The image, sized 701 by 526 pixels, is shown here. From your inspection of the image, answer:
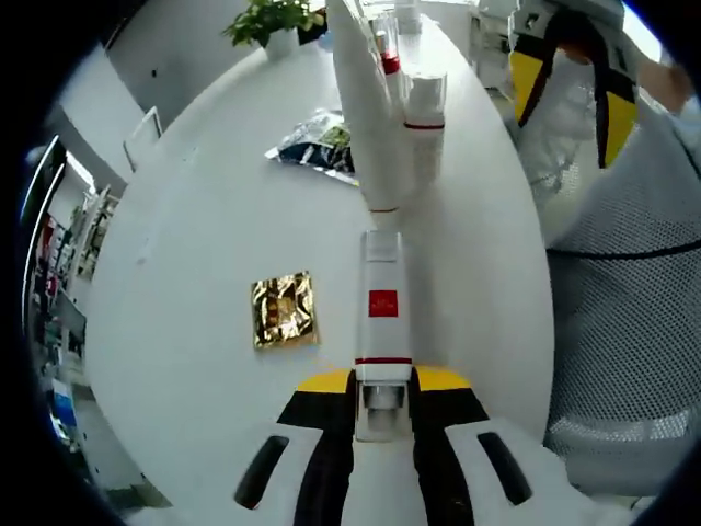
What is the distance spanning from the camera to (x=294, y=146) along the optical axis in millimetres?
259

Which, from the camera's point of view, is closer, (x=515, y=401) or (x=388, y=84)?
(x=388, y=84)

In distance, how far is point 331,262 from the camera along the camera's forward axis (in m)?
0.197

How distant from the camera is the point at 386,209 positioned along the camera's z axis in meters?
0.166

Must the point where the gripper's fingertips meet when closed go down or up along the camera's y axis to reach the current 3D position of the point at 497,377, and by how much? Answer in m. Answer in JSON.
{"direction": "down", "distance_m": 0.032}

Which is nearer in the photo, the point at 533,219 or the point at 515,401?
the point at 515,401

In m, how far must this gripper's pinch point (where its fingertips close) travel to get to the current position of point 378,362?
0.020

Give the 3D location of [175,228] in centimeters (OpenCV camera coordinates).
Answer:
(-30.6, -6.4, 25.8)

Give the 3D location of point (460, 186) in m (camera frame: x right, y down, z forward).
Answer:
(0.086, -0.081, 0.207)

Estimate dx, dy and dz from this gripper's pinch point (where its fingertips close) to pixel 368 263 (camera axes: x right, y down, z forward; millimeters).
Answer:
(0, -54, 9)

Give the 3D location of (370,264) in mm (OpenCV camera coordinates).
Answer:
(-1, -3, 133)

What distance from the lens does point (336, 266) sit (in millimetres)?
195

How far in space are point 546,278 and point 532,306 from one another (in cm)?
3.0

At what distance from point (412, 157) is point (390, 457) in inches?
8.91

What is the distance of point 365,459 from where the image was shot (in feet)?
0.446

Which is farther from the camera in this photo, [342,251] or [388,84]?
[342,251]

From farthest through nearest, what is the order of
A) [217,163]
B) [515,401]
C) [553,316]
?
1. [217,163]
2. [553,316]
3. [515,401]

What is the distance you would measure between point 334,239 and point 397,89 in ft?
0.442

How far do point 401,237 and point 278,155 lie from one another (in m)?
0.223

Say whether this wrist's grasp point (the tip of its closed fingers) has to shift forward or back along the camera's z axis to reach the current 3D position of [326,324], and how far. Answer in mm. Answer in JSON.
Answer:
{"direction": "forward", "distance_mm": 55}

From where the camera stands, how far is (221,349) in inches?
7.20

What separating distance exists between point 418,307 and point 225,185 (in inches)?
11.81

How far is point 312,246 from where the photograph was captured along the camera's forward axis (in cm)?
20.5

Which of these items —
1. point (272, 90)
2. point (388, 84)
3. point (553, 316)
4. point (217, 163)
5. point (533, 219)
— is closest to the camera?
point (388, 84)

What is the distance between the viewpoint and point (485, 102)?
25.9 cm

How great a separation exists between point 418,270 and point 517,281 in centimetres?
8.6

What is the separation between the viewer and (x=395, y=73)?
10.5 centimetres
